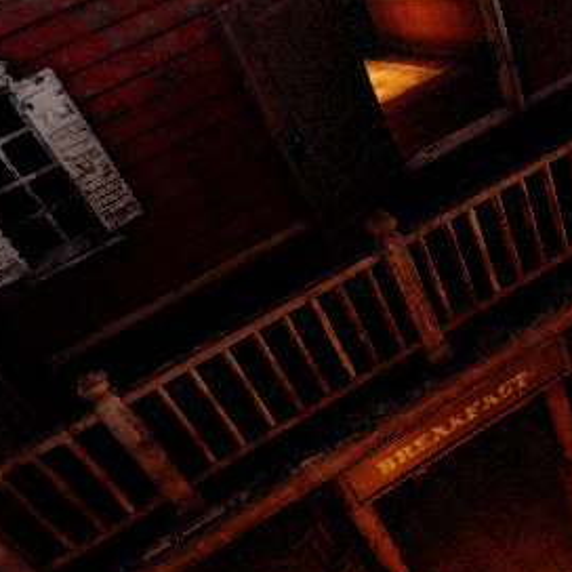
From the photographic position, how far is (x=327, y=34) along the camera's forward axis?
6.43 m

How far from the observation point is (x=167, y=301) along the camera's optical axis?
7214 mm

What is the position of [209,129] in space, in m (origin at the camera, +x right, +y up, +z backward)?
(-0.62, 1.42, -6.81)

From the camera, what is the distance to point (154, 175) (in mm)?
6817

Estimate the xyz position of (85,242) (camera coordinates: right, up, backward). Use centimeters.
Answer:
(-175, 34, -682)

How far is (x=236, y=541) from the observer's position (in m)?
7.84

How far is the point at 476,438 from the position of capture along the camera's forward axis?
29.8ft

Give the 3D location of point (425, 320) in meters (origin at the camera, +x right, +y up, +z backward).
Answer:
(0.95, -0.24, -4.37)

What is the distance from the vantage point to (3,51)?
246 inches

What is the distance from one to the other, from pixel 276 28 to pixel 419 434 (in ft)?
11.5

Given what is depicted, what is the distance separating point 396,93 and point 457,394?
267 inches

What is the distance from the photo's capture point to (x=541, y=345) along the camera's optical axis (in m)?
4.58

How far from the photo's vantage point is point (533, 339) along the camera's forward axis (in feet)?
14.8

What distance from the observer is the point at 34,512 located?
413cm

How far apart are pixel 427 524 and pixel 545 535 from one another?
1.57 meters

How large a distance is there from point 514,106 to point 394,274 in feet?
14.0
